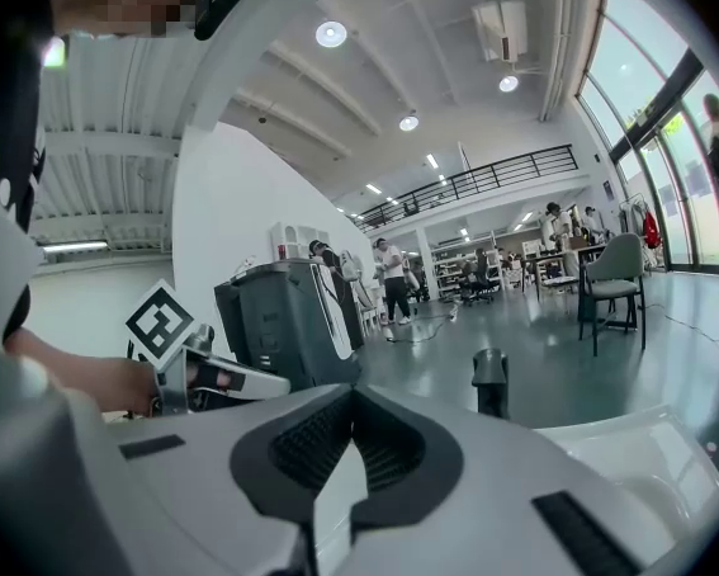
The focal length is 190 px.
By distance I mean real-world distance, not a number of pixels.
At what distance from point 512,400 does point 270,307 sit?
1.52 m

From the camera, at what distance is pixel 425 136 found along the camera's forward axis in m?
5.14

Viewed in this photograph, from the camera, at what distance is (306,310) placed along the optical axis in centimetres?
118.0

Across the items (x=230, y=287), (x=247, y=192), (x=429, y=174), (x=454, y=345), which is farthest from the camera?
(x=429, y=174)

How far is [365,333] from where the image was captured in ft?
9.74

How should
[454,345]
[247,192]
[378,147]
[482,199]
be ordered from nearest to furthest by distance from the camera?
[454,345] < [247,192] < [482,199] < [378,147]

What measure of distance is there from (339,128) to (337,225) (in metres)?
4.21

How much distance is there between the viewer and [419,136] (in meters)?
5.22

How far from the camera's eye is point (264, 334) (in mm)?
1114

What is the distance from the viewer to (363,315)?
3072 mm

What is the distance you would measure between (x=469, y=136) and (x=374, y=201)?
4.36 m

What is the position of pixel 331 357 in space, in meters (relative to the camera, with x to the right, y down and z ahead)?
(-0.192, 0.478, 1.265)

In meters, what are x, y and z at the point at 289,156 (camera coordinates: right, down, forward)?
(-2.351, -4.468, 5.547)

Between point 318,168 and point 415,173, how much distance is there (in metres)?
3.71

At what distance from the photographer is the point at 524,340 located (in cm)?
145.1

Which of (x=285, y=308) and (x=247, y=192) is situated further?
(x=247, y=192)

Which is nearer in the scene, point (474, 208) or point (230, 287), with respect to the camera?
point (230, 287)

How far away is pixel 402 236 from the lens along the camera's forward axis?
6148 mm

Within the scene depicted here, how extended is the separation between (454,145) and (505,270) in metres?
4.41

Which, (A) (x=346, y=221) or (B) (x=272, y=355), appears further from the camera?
(A) (x=346, y=221)

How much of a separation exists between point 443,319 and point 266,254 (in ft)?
9.46

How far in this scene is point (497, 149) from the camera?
4.25 meters

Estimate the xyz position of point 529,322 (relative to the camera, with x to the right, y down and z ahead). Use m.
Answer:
(2.020, 0.407, 1.817)
